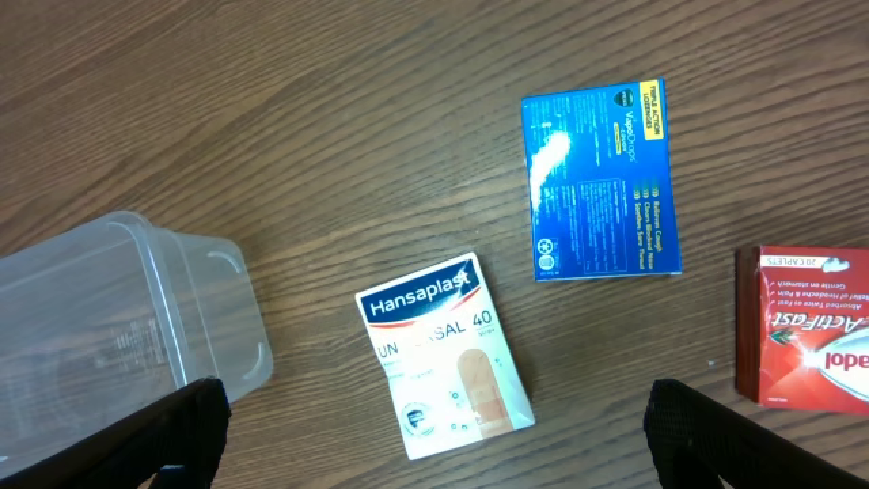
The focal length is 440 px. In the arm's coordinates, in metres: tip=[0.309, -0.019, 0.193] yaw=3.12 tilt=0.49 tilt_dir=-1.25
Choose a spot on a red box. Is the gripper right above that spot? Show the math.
Red box: pixel (801, 284)
Where the gripper would land: (482, 309)
Error right in the image ≈ 0.169 m
Error up in the image ≈ 0.017 m
Image right, in the arm's axes = (cos(yaw), sin(yaw)) = (cos(3.12), sin(3.12)) = (-1.000, 0.022)
Image up, in the arm's axes = (-sin(yaw), cos(yaw)) = (-0.022, -1.000)
Move = error right × image right + error up × image up = 0.169 × (-1.000, 0.022) + 0.017 × (-0.022, -1.000) = (-0.169, -0.013) m
New position = tip + move = (0.309, -0.019) + (-0.169, -0.013) = (0.140, -0.032) m
Length of the move = √((-0.169)² + (-0.013)²) = 0.169 m
Lined up (within 0.02 m)? 0.169 ≥ 0.02, so no
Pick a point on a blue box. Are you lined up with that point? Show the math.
Blue box: pixel (604, 232)
Where the gripper would land: (482, 309)
Error right in the image ≈ 0.070 m
Error up in the image ≈ 0.045 m
Image right, in the arm's axes = (cos(yaw), sin(yaw)) = (cos(3.12), sin(3.12)) = (-1.000, 0.022)
Image up, in the arm's axes = (-sin(yaw), cos(yaw)) = (-0.022, -1.000)
Move = error right × image right + error up × image up = 0.070 × (-1.000, 0.022) + 0.045 × (-0.022, -1.000) = (-0.071, -0.043) m
New position = tip + move = (0.309, -0.019) + (-0.071, -0.043) = (0.238, -0.062) m
Length of the move = √((-0.071)² + (-0.043)²) = 0.083 m
Lined up (within 0.02 m)? 0.083 ≥ 0.02, so no
